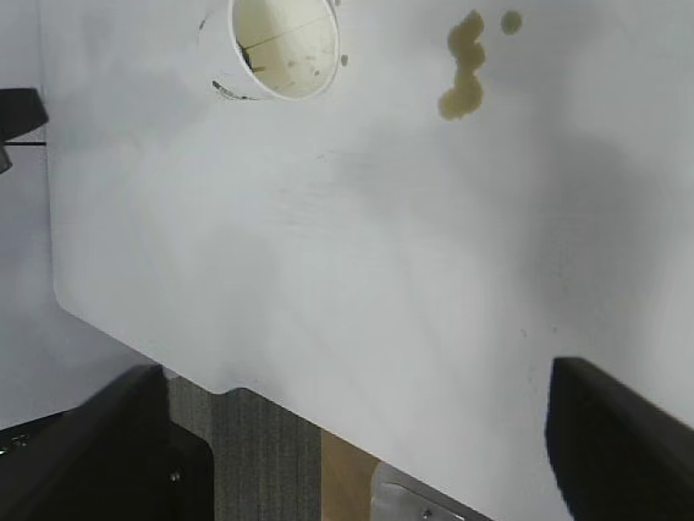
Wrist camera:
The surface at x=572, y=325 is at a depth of 344 mm.
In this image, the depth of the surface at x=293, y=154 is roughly 483 mm.
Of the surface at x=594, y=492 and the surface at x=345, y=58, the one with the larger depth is the surface at x=345, y=58.
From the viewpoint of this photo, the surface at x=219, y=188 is 559 mm away.
